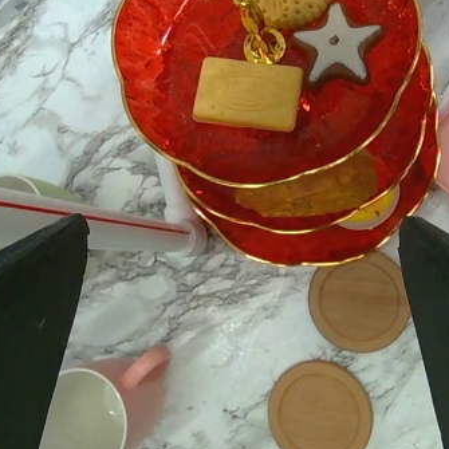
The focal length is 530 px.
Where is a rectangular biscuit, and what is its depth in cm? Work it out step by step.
Position in the image: (248, 93)
Opposite edges: (197, 89), (297, 100)
Size in pixels = sqrt((297 - 197)**2 + (100 - 89)**2) = 101 px
Real size ~ 5.5 cm
Distance from the camera = focal length * real size / size in pixels = 530 * 5.5 / 101 = 28.9 cm
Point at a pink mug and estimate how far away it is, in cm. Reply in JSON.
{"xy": [94, 422], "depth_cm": 45.9}
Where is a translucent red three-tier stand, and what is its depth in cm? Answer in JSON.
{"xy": [233, 34], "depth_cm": 29.4}
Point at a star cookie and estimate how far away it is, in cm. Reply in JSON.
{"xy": [338, 44], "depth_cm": 27.3}
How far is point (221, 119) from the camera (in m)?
0.280
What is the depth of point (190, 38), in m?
0.298
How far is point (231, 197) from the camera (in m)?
0.375
